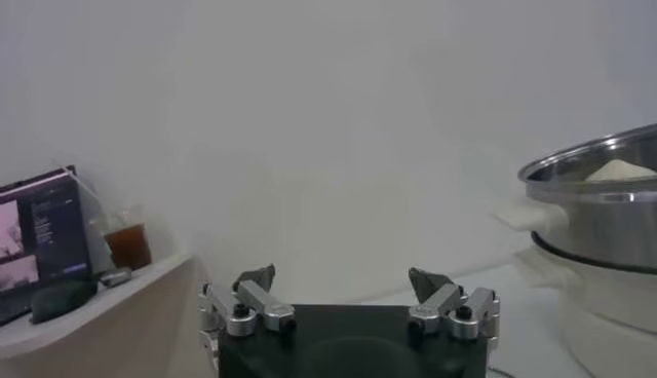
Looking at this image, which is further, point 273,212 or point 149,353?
point 149,353

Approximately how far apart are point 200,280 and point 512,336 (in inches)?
23.04

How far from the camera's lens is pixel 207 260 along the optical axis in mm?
712

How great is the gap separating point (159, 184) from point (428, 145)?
0.55 metres

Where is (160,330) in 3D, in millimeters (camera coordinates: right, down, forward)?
(-373, 300, 746)

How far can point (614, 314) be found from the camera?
282 mm

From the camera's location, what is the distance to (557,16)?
593 millimetres

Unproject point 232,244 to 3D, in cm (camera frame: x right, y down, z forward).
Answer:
(-20.0, 10.4, 70.3)

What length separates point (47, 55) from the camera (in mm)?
693

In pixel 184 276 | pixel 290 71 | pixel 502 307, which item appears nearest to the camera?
pixel 502 307

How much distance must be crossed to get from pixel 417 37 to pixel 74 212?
0.77m

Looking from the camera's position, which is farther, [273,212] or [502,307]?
[273,212]

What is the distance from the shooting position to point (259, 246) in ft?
2.29

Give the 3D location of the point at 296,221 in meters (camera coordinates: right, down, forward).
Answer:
(-0.065, 0.054, 0.685)

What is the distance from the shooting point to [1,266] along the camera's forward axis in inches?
27.87

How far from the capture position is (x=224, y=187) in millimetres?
689

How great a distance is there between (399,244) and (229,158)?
0.38 metres

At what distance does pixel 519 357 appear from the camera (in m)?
0.38

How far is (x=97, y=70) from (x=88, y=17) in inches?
4.03

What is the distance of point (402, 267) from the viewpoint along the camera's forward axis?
0.68 metres

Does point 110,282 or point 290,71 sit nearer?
point 110,282

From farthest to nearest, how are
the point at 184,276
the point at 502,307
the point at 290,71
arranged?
the point at 184,276
the point at 290,71
the point at 502,307

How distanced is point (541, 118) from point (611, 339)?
0.45 metres
